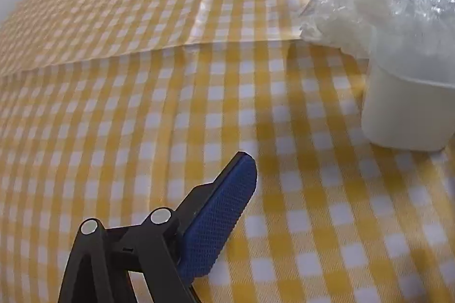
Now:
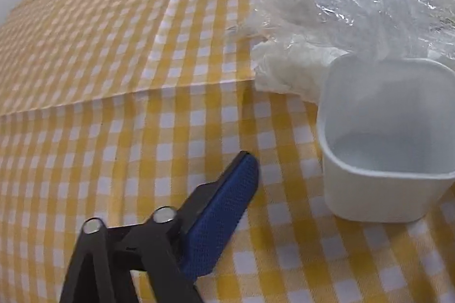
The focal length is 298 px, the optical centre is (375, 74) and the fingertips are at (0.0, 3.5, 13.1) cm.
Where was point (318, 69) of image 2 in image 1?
[359, 28]
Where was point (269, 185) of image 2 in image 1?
[313, 119]
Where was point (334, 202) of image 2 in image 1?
[370, 131]
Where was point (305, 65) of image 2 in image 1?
[347, 24]
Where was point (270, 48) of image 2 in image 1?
[317, 11]
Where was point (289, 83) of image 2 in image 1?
[332, 38]
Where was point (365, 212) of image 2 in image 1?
[396, 140]
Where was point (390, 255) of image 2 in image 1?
[417, 177]
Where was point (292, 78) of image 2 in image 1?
[334, 35]
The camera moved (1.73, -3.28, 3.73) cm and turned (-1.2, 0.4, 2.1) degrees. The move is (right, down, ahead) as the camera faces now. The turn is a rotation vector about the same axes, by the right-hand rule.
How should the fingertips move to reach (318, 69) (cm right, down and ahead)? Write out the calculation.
Match in image 1: (359, 28)
Lens distortion: small
With the camera's turn undone = (359, 28) rotated by (1.2, -0.4, -2.1) degrees = (355, 22)
Parallax in y = 22 - 69 = -47 px
Pixels from centre = 22 - 74 = -52 px
Depth = (focal length * move down - pixels from centre * move ahead) / parallax = (298 * (-3.28) - (-52) * 3.73) / (-47) = (-977.44 - (-193.96)) / (-47) = -783.48 / (-47) = 16.7 cm
Right of the camera = (x - centre x) * depth / focal length = (318 - 375) * 16.7 / 298 = -3.2 cm
Down from the camera = (y - centre y) * depth / focal length = (69 - 74) * 16.7 / 298 = -0.3 cm
From the fingertips = (right, down, depth) - fingertips = (-3.2, -0.3, 16.7) - (0.0, 3.5, 13.1) = (-3.2, -3.8, 3.6) cm
Between the fingers? no
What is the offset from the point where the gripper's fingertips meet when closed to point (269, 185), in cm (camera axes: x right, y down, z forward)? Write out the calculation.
Match in image 1: (313, 119)
Lens distortion: too large to triangulate
Depth by eye ~ 13.9 cm
Right of the camera ~ -5.5 cm
Down from the camera ~ 5.7 cm
From the fingertips = (right, down, depth) - fingertips = (-5.5, 5.7, 13.9) - (0.0, 3.5, 13.1) = (-5.5, 2.2, 0.8) cm
Between the fingers? no
